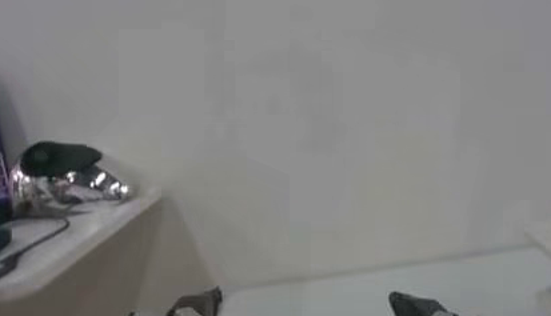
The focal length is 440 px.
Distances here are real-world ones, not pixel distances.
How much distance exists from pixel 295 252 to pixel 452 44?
39.8 centimetres

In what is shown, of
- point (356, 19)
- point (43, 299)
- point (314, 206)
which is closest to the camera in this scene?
point (356, 19)

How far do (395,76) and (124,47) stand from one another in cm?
41.8

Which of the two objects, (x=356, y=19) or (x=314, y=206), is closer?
(x=356, y=19)

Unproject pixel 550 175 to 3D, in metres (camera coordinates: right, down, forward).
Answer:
(0.407, 0.026, 0.631)

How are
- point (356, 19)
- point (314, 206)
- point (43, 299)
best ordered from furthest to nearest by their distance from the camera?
point (43, 299)
point (314, 206)
point (356, 19)

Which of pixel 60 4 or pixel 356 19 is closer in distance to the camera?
pixel 356 19

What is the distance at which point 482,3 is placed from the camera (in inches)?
23.87

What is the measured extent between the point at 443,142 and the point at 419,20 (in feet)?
0.58

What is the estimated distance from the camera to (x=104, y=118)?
0.73 meters

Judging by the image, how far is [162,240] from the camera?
75.8cm

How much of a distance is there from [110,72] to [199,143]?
180 millimetres

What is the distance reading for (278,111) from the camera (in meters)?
0.68

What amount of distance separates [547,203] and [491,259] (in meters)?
0.12

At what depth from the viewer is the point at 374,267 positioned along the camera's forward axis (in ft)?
2.31

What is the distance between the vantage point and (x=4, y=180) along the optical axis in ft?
2.42

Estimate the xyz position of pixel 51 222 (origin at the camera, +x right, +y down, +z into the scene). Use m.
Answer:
(-0.317, 0.091, 0.625)

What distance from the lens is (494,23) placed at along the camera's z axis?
60.9 cm

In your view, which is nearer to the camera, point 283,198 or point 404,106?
point 404,106

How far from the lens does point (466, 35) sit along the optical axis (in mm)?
619

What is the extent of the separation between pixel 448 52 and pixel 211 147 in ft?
1.26

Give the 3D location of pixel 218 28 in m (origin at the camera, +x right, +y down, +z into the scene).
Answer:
(-0.085, -0.192, 0.676)

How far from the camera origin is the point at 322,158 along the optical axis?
2.251 ft
